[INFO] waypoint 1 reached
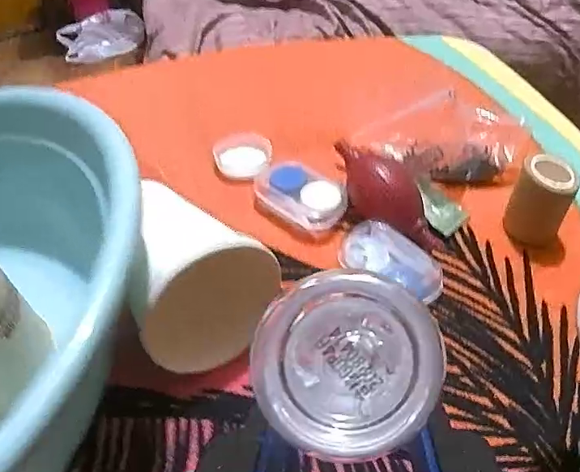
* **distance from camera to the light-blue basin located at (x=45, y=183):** 263 millimetres
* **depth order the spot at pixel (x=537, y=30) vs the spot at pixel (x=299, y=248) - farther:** The spot at pixel (x=537, y=30)
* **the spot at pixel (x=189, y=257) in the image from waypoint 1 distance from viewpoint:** 201 millimetres
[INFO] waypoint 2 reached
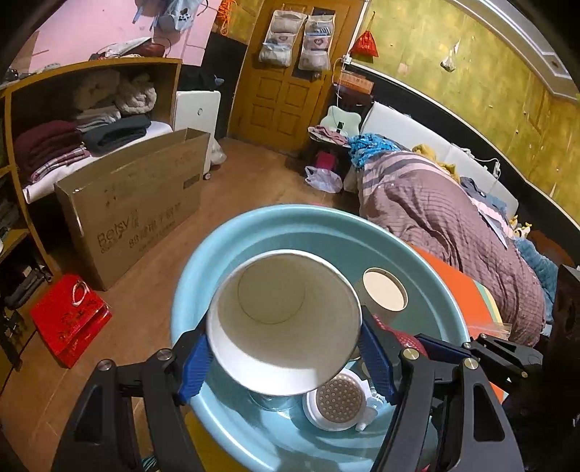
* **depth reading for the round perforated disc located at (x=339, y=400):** 159 millimetres
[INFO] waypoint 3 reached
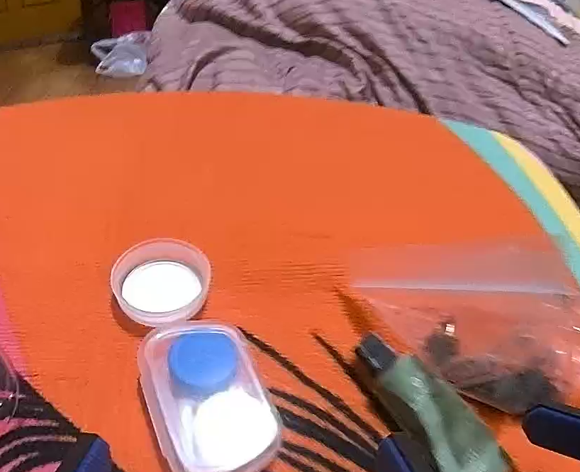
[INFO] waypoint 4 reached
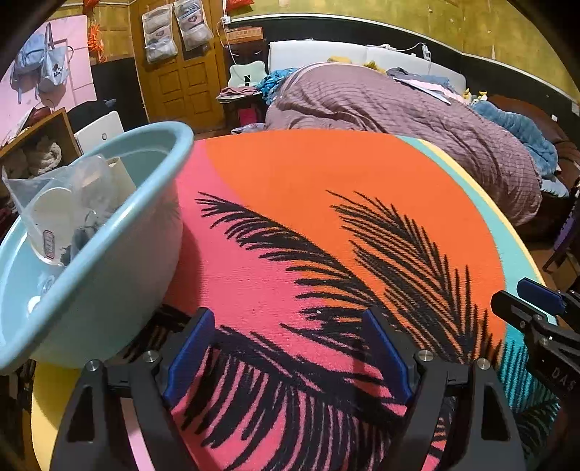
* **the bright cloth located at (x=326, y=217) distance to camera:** 205 millimetres
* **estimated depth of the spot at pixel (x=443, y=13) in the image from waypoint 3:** 542 millimetres
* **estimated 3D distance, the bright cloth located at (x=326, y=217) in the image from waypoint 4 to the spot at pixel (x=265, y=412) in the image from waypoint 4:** 169 millimetres
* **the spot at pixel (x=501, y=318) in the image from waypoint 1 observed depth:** 261 millimetres
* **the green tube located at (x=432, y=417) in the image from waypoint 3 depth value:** 144 millimetres
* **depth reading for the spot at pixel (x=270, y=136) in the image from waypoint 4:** 354 millimetres
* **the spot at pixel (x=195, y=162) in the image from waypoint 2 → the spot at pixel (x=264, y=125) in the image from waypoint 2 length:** 1639 millimetres
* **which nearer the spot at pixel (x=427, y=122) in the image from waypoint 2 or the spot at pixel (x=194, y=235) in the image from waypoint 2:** The spot at pixel (x=194, y=235) in the image from waypoint 2
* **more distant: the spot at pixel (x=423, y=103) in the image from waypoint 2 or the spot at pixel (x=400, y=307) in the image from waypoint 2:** The spot at pixel (x=423, y=103) in the image from waypoint 2
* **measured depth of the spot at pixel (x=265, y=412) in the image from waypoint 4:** 102 millimetres
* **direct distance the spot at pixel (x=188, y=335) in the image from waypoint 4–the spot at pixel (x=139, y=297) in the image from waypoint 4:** 51 millimetres
